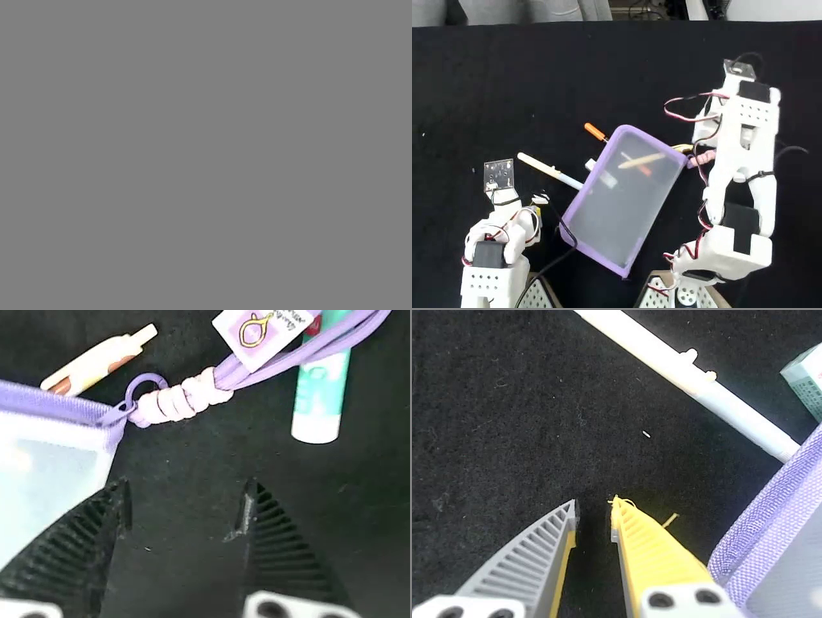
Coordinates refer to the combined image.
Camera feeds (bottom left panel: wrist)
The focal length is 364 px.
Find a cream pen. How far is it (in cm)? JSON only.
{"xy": [99, 357], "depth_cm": 17.3}
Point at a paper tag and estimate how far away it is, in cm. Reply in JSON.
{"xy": [261, 311], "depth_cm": 14.8}
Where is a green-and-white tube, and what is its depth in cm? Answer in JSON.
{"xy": [320, 373], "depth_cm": 16.4}
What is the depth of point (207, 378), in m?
0.16
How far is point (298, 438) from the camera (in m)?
0.18
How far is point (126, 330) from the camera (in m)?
0.17
